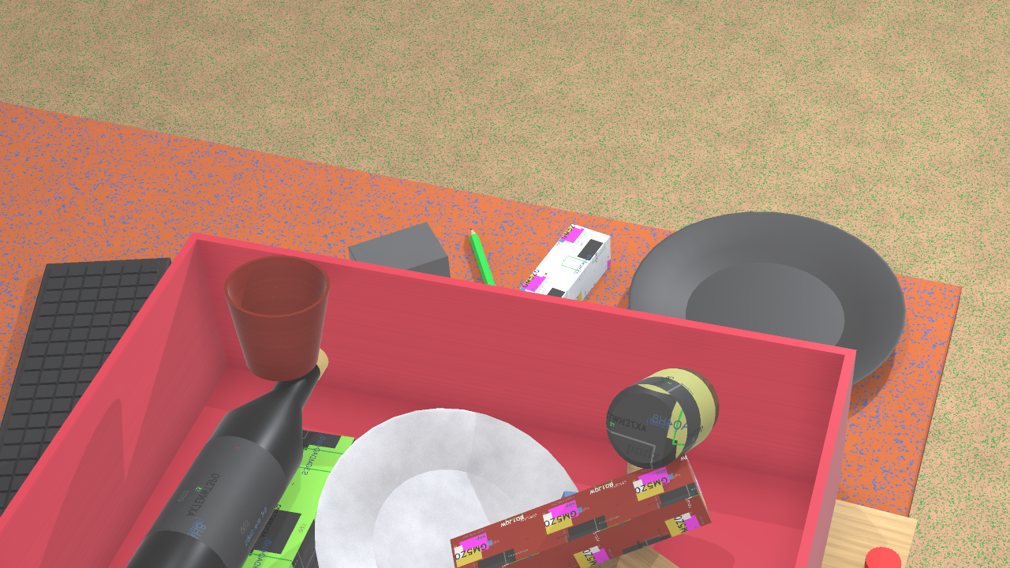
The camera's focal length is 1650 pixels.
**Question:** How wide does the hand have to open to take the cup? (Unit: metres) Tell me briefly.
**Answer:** The breadth of the cup is about 0.08 meters.

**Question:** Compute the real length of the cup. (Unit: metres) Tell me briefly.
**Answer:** At full length, the cup measures close to 0.11 meters.

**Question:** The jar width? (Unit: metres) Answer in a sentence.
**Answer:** To grasp the jar, the gripper must open about 0.06 meters.

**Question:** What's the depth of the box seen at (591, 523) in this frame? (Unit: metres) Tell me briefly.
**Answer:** The depth at the box seen at (591, 523) is 1.28 meters.

